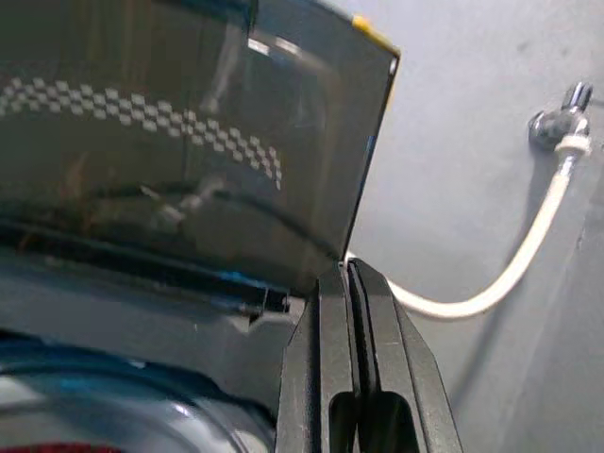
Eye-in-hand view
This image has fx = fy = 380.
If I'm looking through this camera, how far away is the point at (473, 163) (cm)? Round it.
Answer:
53 centimeters.
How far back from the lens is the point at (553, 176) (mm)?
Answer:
499 millimeters.
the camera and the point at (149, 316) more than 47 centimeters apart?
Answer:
No.
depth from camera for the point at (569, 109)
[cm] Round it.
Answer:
51 centimeters.
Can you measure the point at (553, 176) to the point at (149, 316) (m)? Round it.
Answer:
0.51 meters.
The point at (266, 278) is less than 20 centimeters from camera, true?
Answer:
No.
